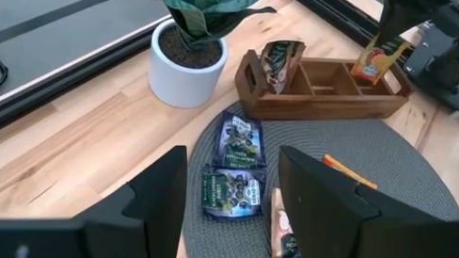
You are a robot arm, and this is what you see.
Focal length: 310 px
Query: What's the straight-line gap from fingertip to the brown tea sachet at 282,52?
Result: About 317 mm from the brown tea sachet at 282,52.
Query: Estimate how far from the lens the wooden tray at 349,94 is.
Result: Maybe 450 mm.
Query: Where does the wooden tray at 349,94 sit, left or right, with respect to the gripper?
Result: Right for the wooden tray at 349,94.
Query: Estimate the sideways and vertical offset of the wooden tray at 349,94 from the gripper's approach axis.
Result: In the gripper's own frame, pointing the fingers straight at the wooden tray at 349,94 calls for a shift of 200 mm right and 79 mm down.
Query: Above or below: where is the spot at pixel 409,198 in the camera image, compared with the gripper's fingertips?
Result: The spot at pixel 409,198 appears below the gripper's fingertips in the camera image.
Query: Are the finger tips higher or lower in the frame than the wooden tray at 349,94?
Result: In the frame, the finger tips appear lower than the wooden tray at 349,94.
